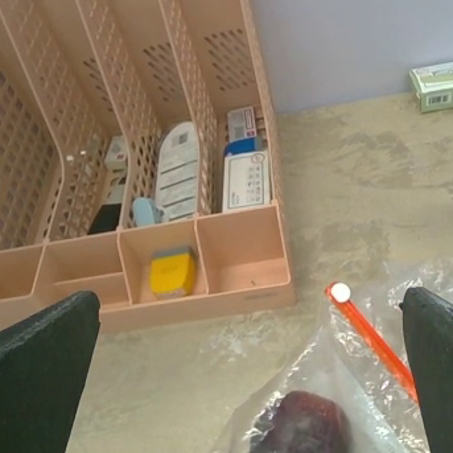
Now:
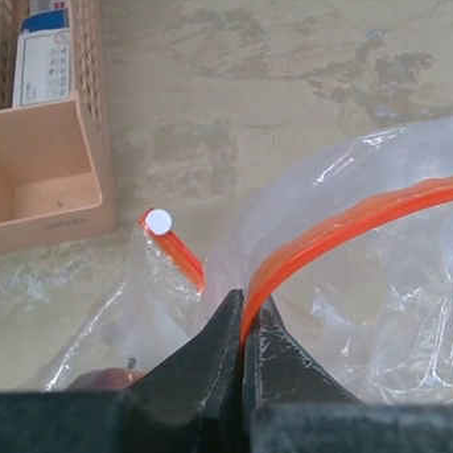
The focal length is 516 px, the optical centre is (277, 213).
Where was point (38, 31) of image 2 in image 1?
[239, 153]
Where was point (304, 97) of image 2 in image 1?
[444, 202]
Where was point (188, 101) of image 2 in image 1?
[348, 205]
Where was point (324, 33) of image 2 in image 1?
out of view
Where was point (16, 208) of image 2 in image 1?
[221, 283]
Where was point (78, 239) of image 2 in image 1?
[267, 310]
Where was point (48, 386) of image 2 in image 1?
[248, 418]
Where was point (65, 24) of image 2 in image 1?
[257, 148]
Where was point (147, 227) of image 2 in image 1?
[331, 296]
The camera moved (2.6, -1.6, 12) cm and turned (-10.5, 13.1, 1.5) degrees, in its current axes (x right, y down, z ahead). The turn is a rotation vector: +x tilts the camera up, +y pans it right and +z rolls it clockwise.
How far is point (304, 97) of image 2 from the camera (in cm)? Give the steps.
In image 1: (444, 202)
Lens distortion: small
Without the rotation = (444, 202) rotated by (10.5, -13.1, -1.5) degrees = (321, 105)
Parallax in x = 321 − 304 = 17 px
Pixels from centre = 321 − 277 = 44 px
Depth = (focal length × move right − pixels from centre × move ahead) ÷ parallax = (516 × 2.6 − 44 × 12) ÷ 17 = (1341.6 − 528) ÷ 17 = 813.6 ÷ 17 = 47.9 cm
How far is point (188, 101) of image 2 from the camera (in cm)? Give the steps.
In image 1: (348, 205)
Lens distortion: small
Without the rotation = (348, 205) rotated by (10.5, -13.1, -1.5) degrees = (228, 109)
Parallax in x = 228 − 188 = 40 px
Pixels from centre = 228 − 277 = -49 px
Depth = (focal length × move right − pixels from centre × move ahead) ÷ parallax = (516 × 2.6 − (-49) × 12) ÷ 40 = (1341.6 − (-588)) ÷ 40 = 1929.6 ÷ 40 = 48.2 cm
